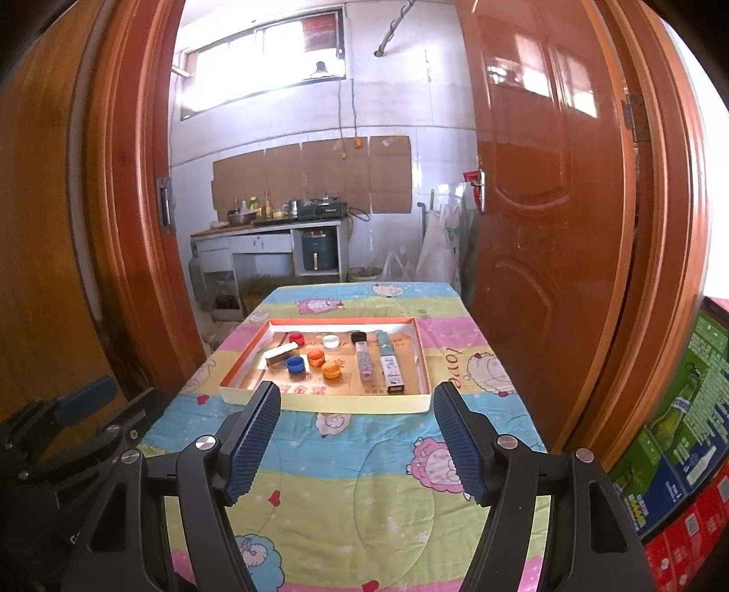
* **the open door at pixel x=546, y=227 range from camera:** 60 centimetres
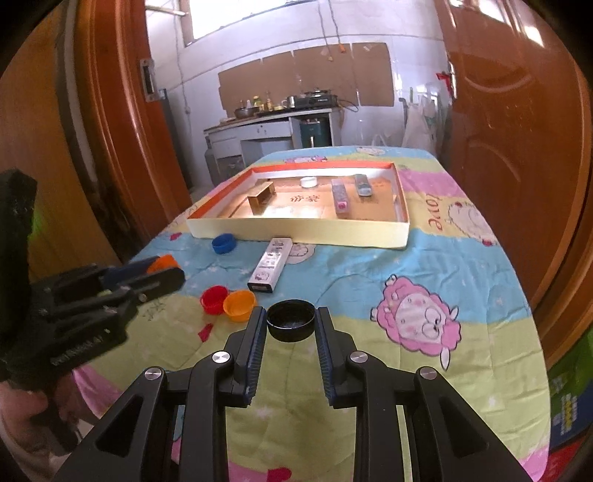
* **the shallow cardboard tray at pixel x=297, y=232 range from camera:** 26 centimetres
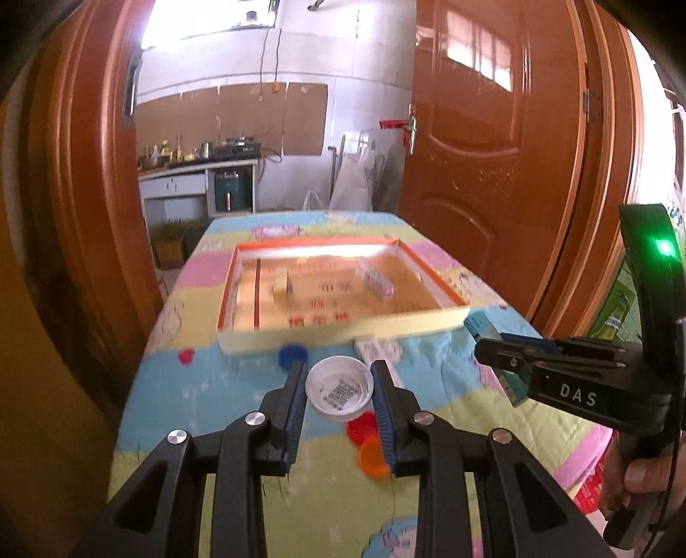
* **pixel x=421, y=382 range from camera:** 25 centimetres
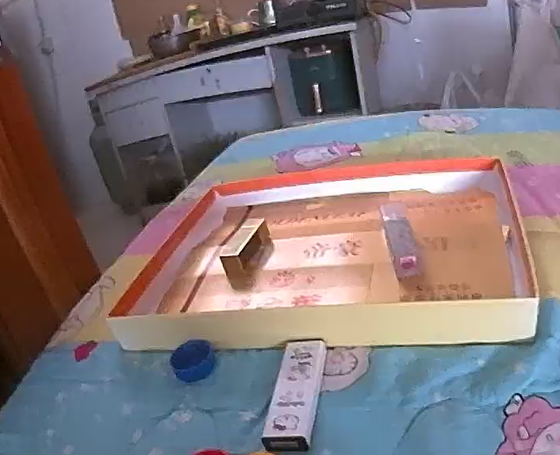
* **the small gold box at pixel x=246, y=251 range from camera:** 42 centimetres
